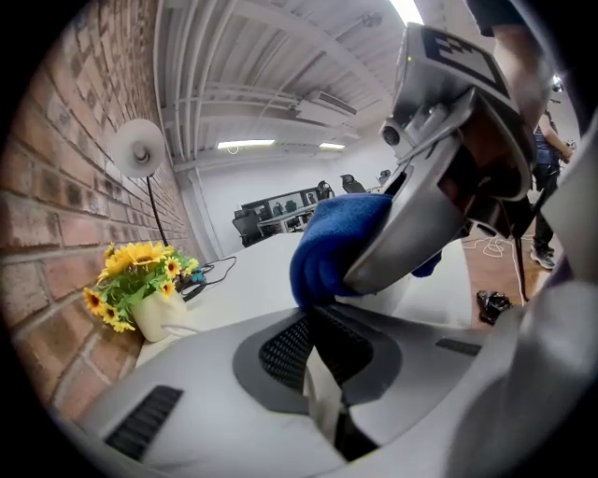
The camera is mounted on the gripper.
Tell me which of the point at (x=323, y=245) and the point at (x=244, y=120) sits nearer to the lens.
The point at (x=323, y=245)
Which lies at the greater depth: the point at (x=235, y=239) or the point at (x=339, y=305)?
The point at (x=235, y=239)
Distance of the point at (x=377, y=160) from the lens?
Approx. 4.22 metres
